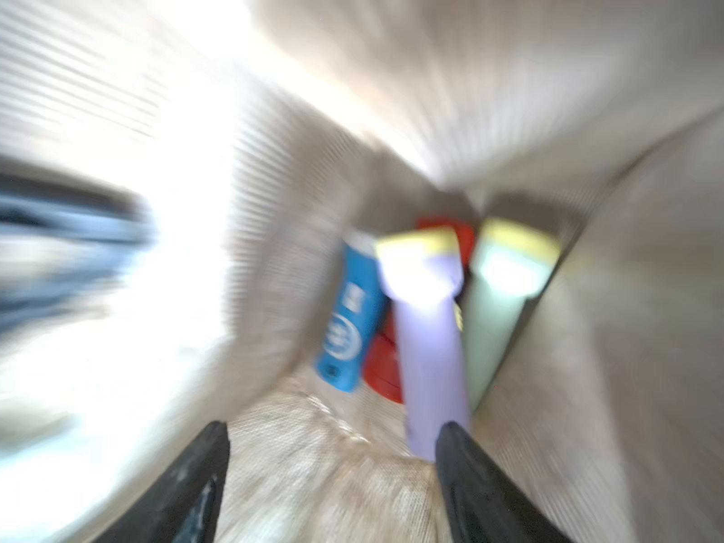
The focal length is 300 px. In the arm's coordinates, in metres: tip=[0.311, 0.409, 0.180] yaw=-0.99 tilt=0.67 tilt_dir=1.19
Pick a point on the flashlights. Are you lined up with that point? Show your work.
Flashlights: pixel (427, 338)
Going straight down, the gripper lands at: (401, 374)
Offset right in the image ≈ 0.015 m
Offset up in the image ≈ 0.021 m
Image right, in the arm's axes = (cos(yaw), sin(yaw)) = (cos(-0.99), sin(-0.99)) = (0.549, -0.836)
Image up, in the arm's axes = (-sin(yaw), cos(yaw)) = (0.836, 0.549)
Move = offset right · image right + offset up · image up = 0.015 · (0.549, -0.836) + 0.021 · (0.836, 0.549) = (0.026, -0.001) m
Target = tip + move = (0.311, 0.409) + (0.026, -0.001) = (0.337, 0.408) m
Distance to move = √(0.026² + (-0.001)²) = 0.026 m
Lined up (within 0.02 m)? 0.026 ≥ 0.02, so no
